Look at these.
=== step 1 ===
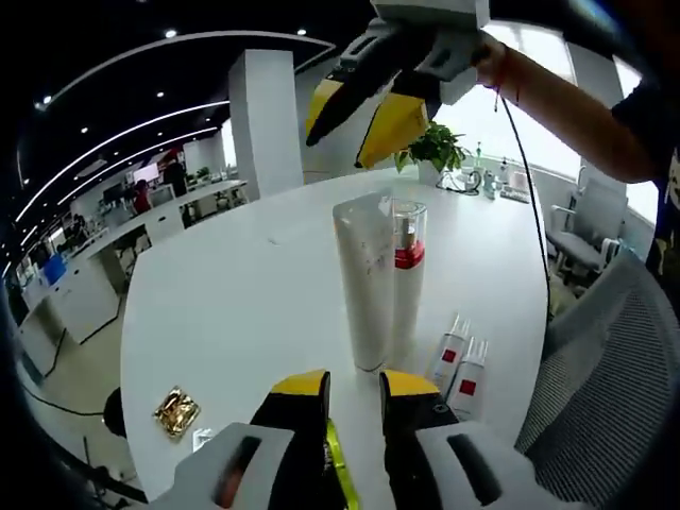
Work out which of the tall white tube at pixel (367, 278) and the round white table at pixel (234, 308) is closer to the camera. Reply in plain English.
Looking at the tall white tube at pixel (367, 278) and the round white table at pixel (234, 308), the camera sits closer to the tall white tube.

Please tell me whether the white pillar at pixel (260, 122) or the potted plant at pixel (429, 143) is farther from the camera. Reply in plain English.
Comparing the potted plant at pixel (429, 143) and the white pillar at pixel (260, 122), the more distant object is the white pillar.

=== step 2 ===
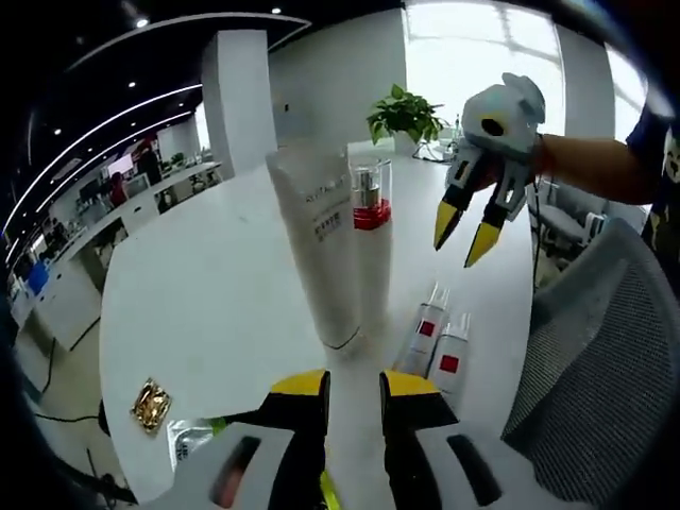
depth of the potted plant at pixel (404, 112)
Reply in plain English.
Along the camera's viewing axis, the potted plant at pixel (404, 112) is 855 millimetres out.

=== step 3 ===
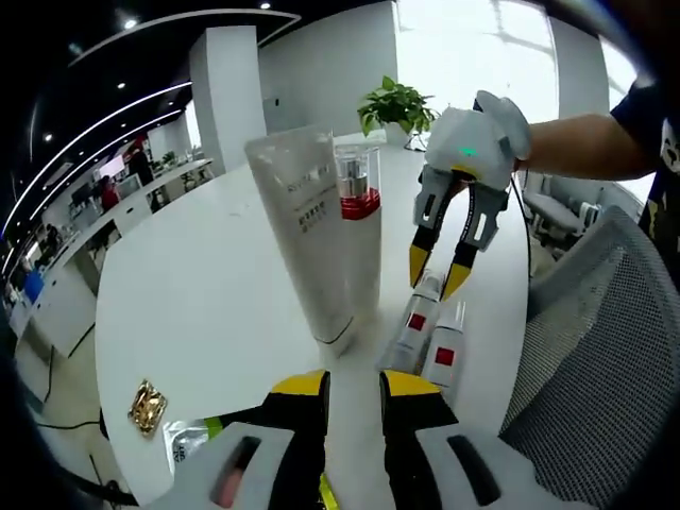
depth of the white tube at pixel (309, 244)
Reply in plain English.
The camera sees the white tube at pixel (309, 244) at a depth of 121 millimetres.

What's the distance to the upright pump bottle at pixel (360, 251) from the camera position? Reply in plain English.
The z-distance from the camera to the upright pump bottle at pixel (360, 251) is 173 millimetres.

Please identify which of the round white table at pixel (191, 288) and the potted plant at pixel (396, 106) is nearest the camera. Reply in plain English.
Weighing the round white table at pixel (191, 288) against the potted plant at pixel (396, 106) for camera distance, the nearer is the round white table.

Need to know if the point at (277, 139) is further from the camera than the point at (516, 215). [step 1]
Yes

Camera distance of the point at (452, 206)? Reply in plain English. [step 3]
The distance from the camera to the point at (452, 206) is 429 millimetres.

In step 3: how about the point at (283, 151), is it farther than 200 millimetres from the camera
No

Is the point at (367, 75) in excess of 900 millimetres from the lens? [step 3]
Yes

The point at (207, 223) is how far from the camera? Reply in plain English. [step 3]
The point at (207, 223) has a depth from the camera of 469 millimetres.

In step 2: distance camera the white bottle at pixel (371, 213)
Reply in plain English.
Measured from the camera, the white bottle at pixel (371, 213) is 161 millimetres away.

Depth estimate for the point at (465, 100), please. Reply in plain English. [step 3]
The point at (465, 100) lies at roughly 1521 millimetres from the camera.

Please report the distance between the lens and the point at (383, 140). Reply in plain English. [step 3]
The camera is separated from the point at (383, 140) by 1140 millimetres.

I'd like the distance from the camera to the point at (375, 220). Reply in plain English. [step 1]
Seen from the camera, the point at (375, 220) lies at a depth of 138 millimetres.

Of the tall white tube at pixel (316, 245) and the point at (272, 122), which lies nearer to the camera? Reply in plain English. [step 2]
Of the tall white tube at pixel (316, 245) and the point at (272, 122), the shallower in depth is the tall white tube at pixel (316, 245).

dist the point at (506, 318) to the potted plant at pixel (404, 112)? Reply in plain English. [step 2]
A straight line from the point at (506, 318) to the potted plant at pixel (404, 112) would be 1025 millimetres long.

